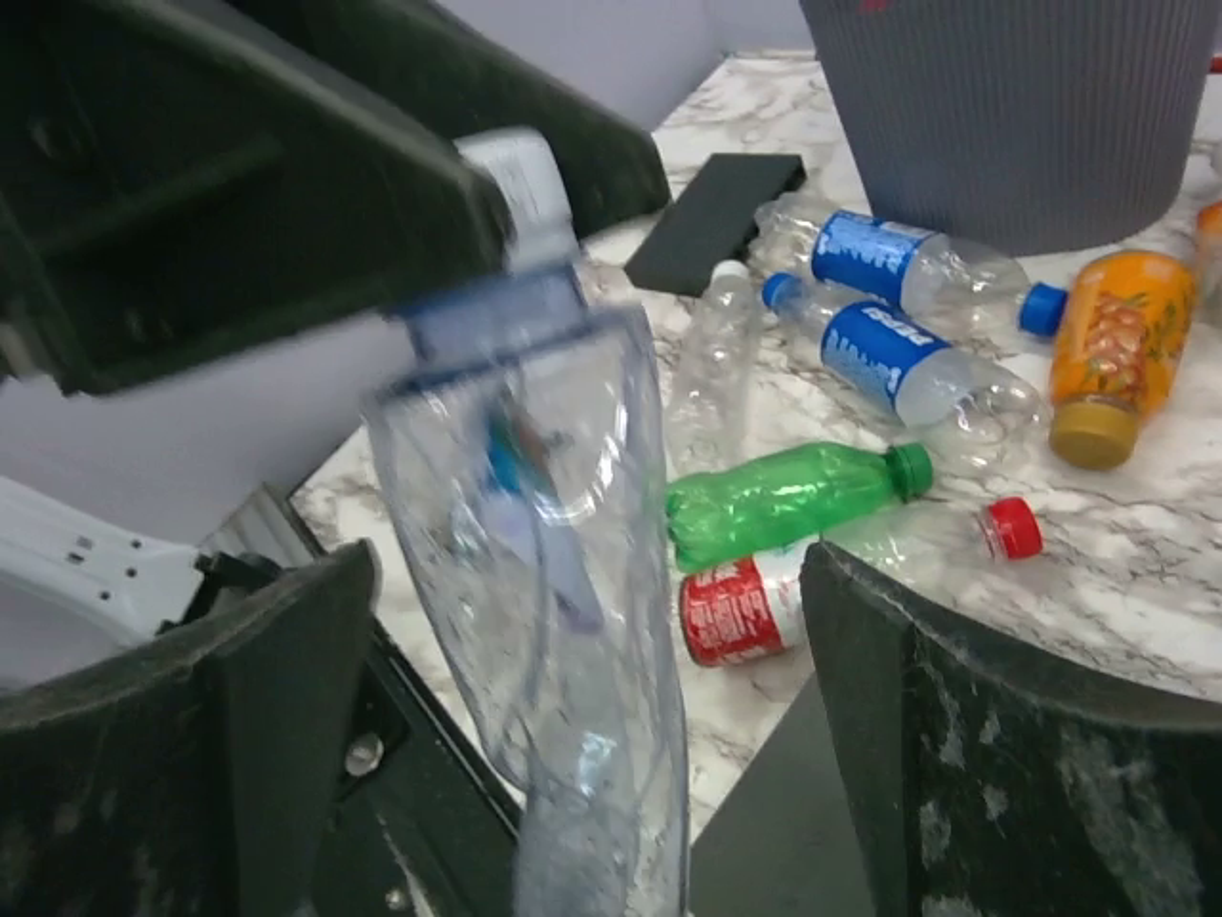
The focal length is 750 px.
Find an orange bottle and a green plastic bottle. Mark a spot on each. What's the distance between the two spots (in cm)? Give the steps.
Orange bottle: pixel (1121, 335), depth ≈ 38.6 cm
Green plastic bottle: pixel (783, 497), depth ≈ 43.3 cm
Offset across the image ≈ 18.8 cm
Depth offset = 43.3 - 38.6 = 4.7 cm
Total distance = sqrt(offset across the image^2 + depth offset^2) = sqrt(18.8^2 + 4.7^2) = 19.4 cm
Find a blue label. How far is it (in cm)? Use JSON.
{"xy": [863, 253], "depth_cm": 51.5}
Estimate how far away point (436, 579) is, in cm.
11.6
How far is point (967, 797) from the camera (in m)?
0.080
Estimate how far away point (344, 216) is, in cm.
9.3
